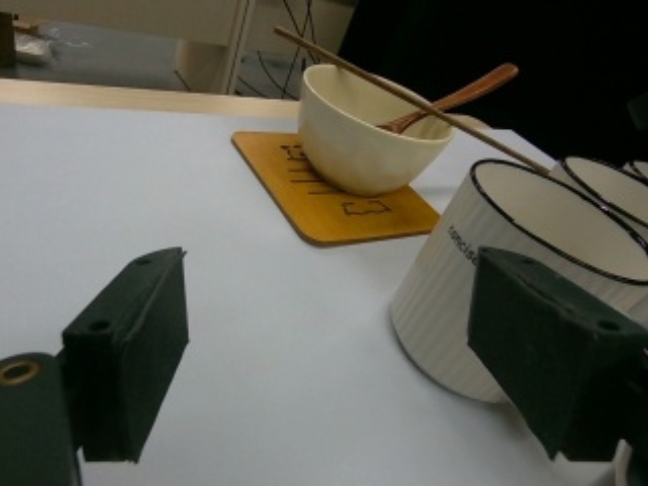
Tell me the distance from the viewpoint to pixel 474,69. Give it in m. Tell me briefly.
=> Estimated at 1.327 metres.
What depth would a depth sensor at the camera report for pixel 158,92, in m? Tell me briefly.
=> Depth: 0.416 metres.
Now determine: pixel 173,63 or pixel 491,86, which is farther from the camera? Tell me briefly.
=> Farther: pixel 173,63
